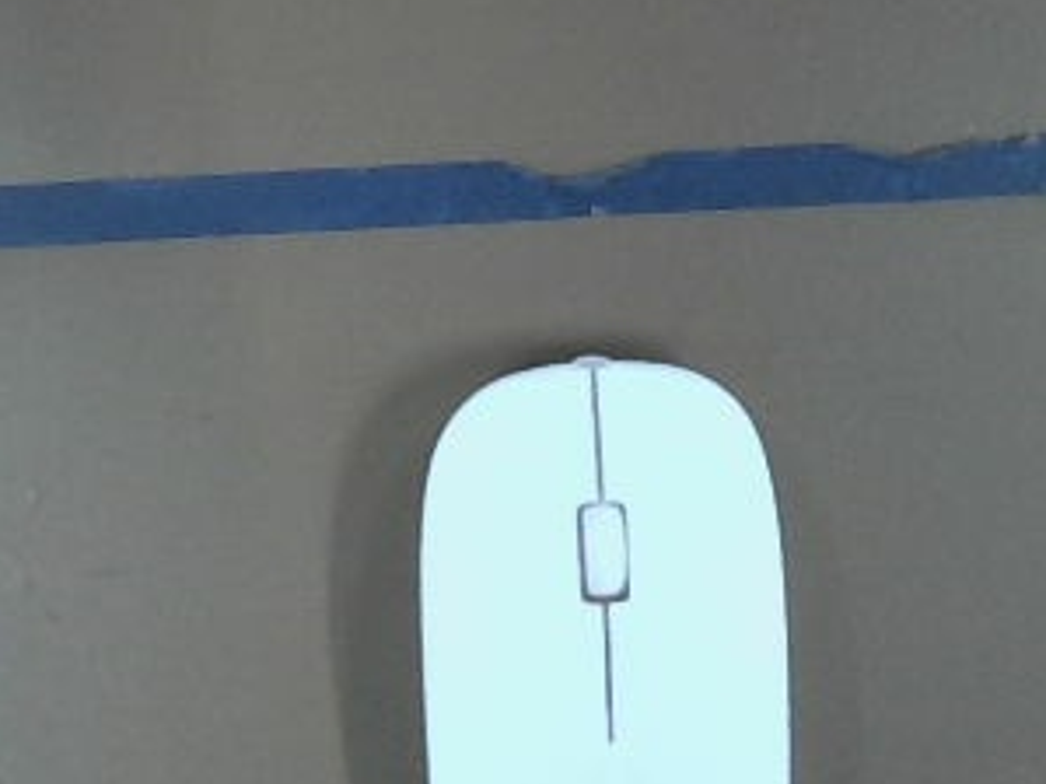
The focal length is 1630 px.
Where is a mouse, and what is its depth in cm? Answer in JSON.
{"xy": [599, 537], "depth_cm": 24.7}
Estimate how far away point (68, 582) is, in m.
0.269
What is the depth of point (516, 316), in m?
0.261
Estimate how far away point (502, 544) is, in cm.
24.7
